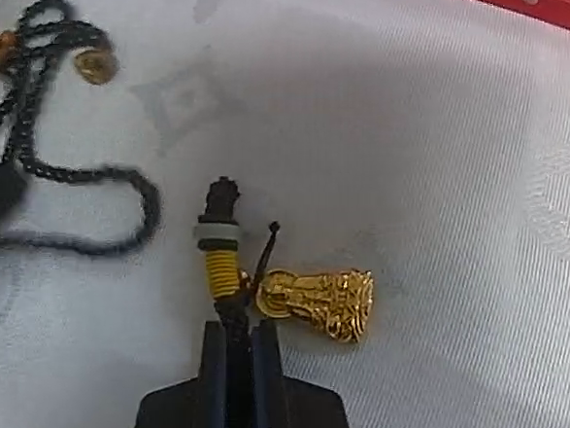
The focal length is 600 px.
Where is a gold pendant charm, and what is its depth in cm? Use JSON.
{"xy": [331, 302], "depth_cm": 12.3}
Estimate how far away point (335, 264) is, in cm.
13.0
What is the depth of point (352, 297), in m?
0.123
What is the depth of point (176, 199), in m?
0.145
